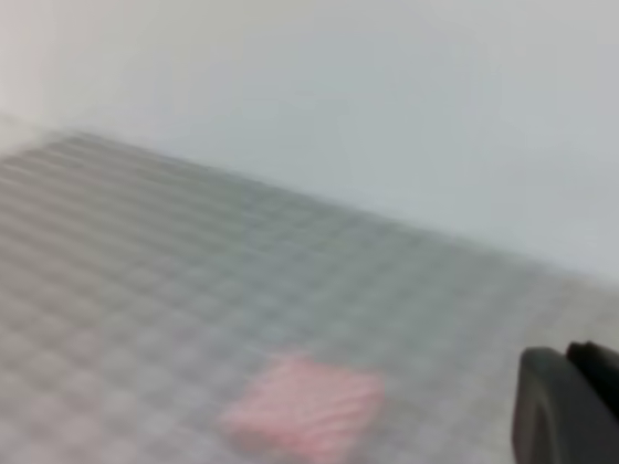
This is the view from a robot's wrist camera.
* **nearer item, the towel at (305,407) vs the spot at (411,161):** The towel at (305,407).
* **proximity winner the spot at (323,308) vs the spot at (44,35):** The spot at (323,308).
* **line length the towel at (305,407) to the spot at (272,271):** 245 millimetres.
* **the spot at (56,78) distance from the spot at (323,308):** 671 millimetres.
